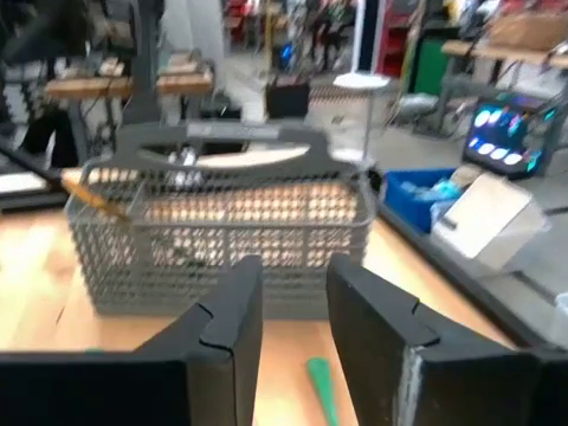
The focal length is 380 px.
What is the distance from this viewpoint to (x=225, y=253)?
0.406 metres

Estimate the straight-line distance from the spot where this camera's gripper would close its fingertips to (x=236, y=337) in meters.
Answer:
0.047

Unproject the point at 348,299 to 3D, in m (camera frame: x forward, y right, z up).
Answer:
(0.087, 0.014, -0.019)

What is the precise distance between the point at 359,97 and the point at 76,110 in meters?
2.735

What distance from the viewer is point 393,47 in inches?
181.79

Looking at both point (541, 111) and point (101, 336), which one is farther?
point (541, 111)

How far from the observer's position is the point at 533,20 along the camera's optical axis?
3224 millimetres

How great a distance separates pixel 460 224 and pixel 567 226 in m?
0.993

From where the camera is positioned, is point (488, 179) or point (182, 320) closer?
point (182, 320)

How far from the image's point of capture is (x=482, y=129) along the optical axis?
3.470 m

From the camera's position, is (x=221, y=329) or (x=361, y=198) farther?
(x=361, y=198)

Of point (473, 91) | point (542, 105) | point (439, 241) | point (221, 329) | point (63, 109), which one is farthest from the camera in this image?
point (473, 91)

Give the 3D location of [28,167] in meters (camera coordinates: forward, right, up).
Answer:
(0.646, -0.453, 0.081)

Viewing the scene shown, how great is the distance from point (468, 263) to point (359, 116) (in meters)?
2.099

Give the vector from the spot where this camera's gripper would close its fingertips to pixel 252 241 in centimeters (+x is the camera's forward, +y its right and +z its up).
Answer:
(29.2, -3.6, -1.2)

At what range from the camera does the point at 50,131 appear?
1.906 meters

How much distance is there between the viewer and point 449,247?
6.825 ft

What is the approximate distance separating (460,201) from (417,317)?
7.463 ft

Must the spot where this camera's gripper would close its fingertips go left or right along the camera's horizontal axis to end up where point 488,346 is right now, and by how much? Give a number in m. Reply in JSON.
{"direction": "right", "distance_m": 0.030}

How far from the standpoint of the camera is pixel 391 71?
186.15 inches

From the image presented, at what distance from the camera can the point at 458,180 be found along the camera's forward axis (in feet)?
8.610

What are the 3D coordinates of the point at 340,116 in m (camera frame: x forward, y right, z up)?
(3.777, 0.535, 0.936)

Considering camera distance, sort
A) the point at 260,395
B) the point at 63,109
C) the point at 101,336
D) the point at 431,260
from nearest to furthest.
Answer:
the point at 260,395, the point at 101,336, the point at 431,260, the point at 63,109

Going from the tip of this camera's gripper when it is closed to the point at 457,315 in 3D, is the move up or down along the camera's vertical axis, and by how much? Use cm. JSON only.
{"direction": "down", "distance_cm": 10.3}

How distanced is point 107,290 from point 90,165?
0.485 feet

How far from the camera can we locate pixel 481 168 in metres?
3.453

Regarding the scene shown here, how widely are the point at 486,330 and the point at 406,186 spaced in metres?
2.347
